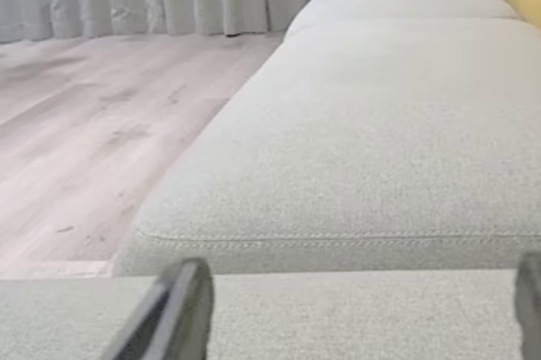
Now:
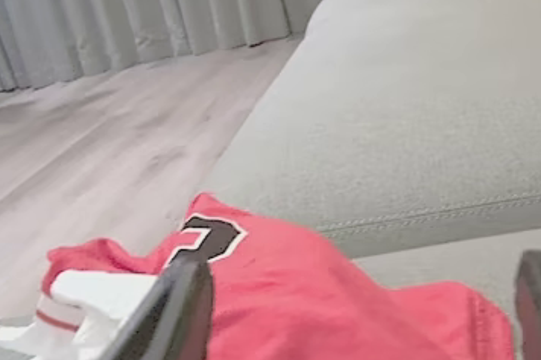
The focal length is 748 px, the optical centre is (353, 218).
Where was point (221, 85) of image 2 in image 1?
[192, 71]
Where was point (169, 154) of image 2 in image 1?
[130, 132]
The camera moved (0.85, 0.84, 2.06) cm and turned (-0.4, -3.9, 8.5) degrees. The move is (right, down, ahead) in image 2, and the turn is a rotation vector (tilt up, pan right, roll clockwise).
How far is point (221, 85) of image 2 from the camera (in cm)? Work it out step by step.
Same point in image 1: (192, 71)
Lens distortion: small
With the camera's turn undone = (192, 71) rotated by (0.4, 3.9, -8.5) degrees = (224, 89)
Shift in y = 89 - 85 = 4 px, too small to triangulate
Depth by eye ≈ 289.1 cm
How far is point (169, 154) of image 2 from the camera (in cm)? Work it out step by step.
Same point in image 1: (130, 132)
Lens distortion: small
With the camera's turn undone = (130, 132) rotated by (0.4, 3.9, -8.5) degrees = (174, 158)
Shift in x = 174 - 169 = 5 px, too small to triangulate
Depth by eye ≈ 216.4 cm
